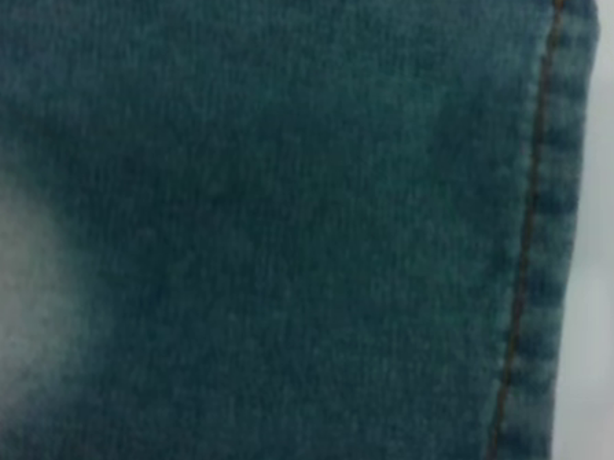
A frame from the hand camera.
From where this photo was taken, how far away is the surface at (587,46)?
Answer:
Approx. 23.0 cm
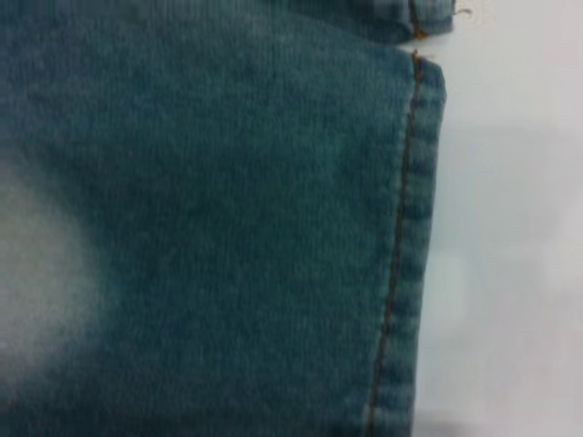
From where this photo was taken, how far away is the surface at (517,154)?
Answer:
Approx. 23.5 cm
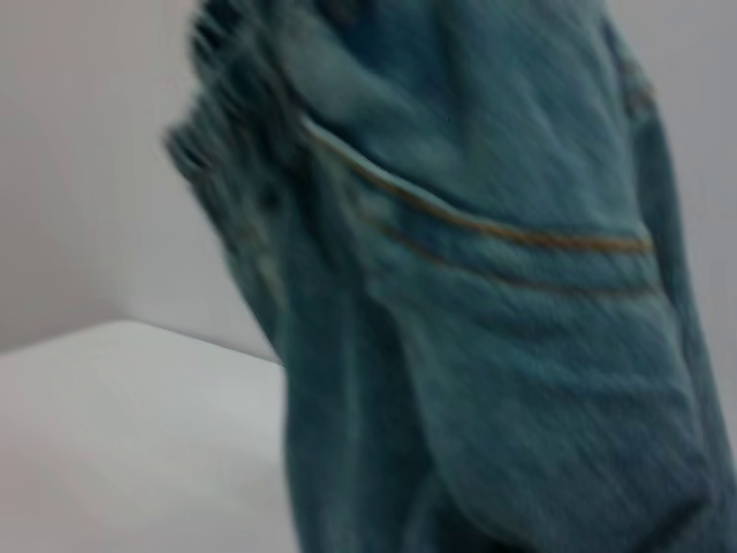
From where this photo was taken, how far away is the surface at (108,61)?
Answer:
Approx. 59.3 cm
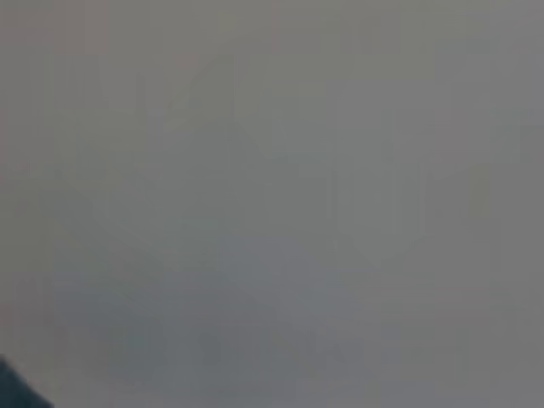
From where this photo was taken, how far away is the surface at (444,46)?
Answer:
Approx. 29.8 cm
